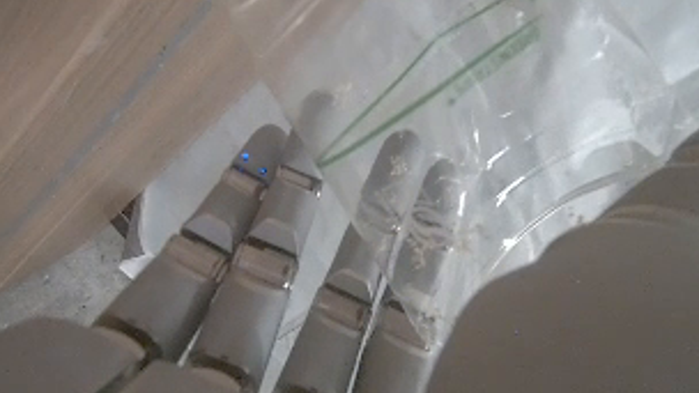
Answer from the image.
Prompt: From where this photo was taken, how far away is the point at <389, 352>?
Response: 4.6 inches

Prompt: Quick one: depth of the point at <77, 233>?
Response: 25.8 inches

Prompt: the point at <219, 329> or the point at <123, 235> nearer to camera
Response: The point at <219, 329>

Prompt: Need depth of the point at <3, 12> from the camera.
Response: 8.2 inches

